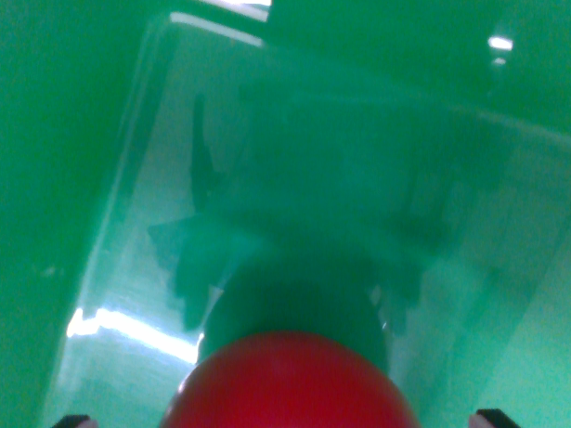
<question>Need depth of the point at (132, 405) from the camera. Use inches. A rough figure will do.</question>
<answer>8 in</answer>
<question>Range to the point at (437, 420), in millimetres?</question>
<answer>196 mm</answer>
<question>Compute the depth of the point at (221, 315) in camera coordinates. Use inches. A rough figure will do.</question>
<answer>8 in</answer>
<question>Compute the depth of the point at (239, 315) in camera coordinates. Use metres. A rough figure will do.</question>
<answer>0.19 m</answer>
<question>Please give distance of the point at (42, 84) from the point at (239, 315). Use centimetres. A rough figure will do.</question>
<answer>9 cm</answer>
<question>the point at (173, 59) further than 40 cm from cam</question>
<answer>no</answer>
